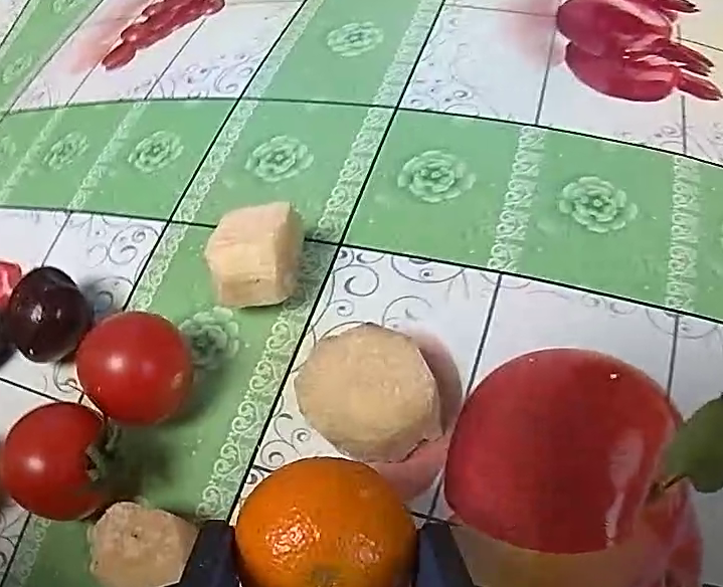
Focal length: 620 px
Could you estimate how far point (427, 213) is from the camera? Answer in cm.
The camera is 18.0 centimetres from point (427, 213).
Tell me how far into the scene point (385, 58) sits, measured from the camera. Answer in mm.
222 millimetres, roughly.
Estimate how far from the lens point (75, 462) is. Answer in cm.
Roughly 13.2 centimetres.
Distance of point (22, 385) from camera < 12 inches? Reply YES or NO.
YES
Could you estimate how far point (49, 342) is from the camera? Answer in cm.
Point (49, 342) sits about 16.4 centimetres away.
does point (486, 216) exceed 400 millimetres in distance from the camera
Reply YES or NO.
NO
